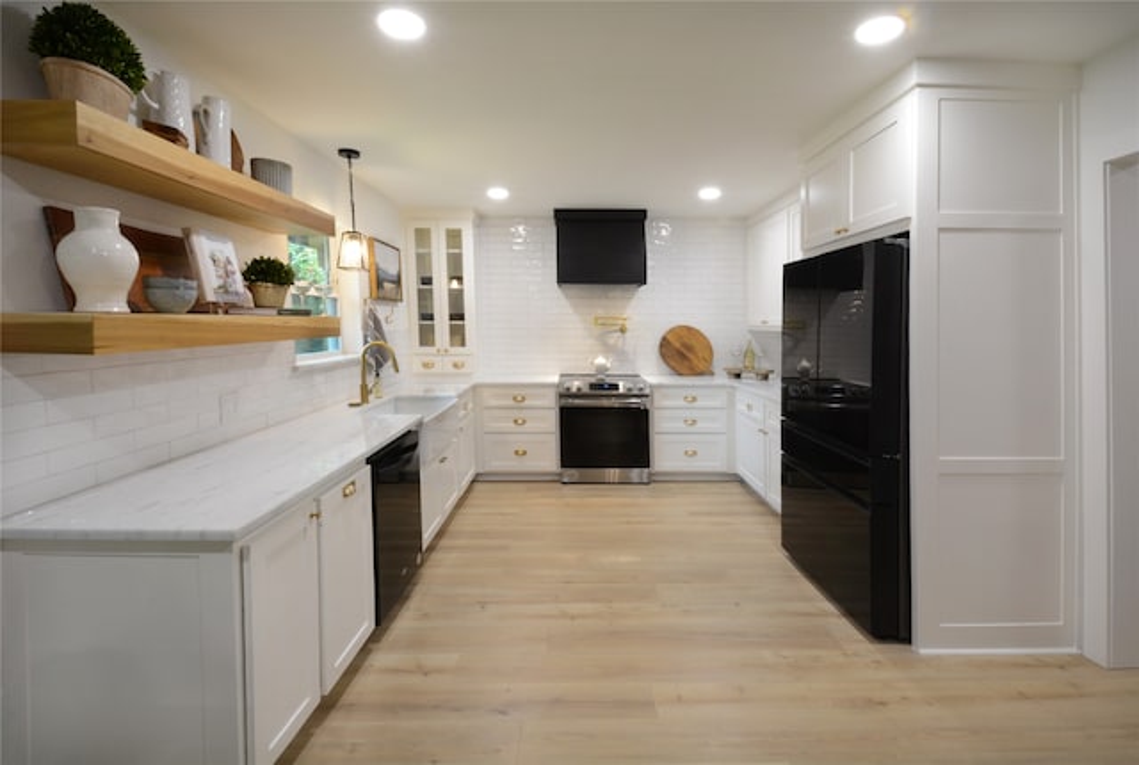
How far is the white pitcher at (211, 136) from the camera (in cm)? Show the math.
Opposite edges: (215, 96), (221, 165)
Physical span ≈ 24.6 cm
Span in the image = √((221 − 215)² + (165 − 96)²) = 69 px
Focal length ≈ 560 px
Distance = focal length × physical span ÷ span in the image = 560 × 24.6 ÷ 69 = 199.7 cm
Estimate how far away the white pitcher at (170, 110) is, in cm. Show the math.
Opposite edges: (167, 70), (173, 142)
Physical span ≈ 23.1 cm
Span in the image = √((173 − 167)² + (142 − 70)²) = 72 px
Distance = focal length × physical span ÷ span in the image = 560 × 23.1 ÷ 72 = 179.7 cm
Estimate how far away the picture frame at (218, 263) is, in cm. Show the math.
Opposite edges: (185, 229), (250, 304)
Physical span ≈ 37.0 cm
Span in the image = √((250 − 185)² + (304 − 229)²) = 99 px
Distance = focal length × physical span ÷ span in the image = 560 × 37.0 ÷ 99 = 209.3 cm
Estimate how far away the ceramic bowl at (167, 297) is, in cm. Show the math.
Opposite edges: (143, 293), (198, 293)
Physical span ≈ 17.0 cm
Span in the image = 198 − 143 = 55 px
Distance = focal length × physical span ÷ span in the image = 560 × 17.0 ÷ 55 = 173.1 cm
